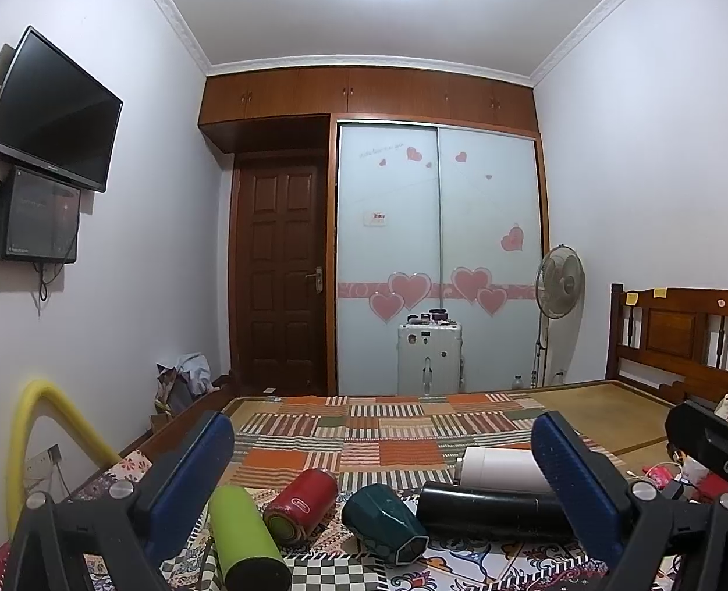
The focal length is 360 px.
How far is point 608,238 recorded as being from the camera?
1.641 metres

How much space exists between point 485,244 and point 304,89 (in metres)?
1.714

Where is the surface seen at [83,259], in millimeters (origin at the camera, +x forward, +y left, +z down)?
(1167, 1192, -165)

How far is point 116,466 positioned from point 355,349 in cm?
184.6

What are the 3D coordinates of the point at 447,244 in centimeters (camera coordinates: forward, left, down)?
(234.3, -55.5, -34.5)

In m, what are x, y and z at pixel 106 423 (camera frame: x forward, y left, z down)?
(1.236, 1.183, 0.559)

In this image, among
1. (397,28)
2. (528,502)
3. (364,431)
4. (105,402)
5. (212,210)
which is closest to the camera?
(528,502)

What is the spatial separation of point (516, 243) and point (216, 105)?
95.32 inches

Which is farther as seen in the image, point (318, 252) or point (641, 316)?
point (318, 252)

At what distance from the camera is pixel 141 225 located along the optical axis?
1654 mm

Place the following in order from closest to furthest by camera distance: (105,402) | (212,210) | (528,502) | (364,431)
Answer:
(528,502)
(364,431)
(105,402)
(212,210)

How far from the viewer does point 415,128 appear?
2326 mm

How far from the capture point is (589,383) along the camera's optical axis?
5.094ft

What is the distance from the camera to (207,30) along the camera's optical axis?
171.2 cm

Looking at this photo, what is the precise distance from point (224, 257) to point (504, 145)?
241.7cm

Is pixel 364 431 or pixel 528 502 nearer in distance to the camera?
pixel 528 502

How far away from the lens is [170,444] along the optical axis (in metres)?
0.831

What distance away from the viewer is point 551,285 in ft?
5.937

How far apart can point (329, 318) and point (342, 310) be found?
0.112m

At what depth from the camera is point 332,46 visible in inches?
82.58

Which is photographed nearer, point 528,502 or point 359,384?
point 528,502

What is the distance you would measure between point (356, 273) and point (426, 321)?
0.584 meters

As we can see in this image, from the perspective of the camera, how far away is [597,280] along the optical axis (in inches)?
69.13
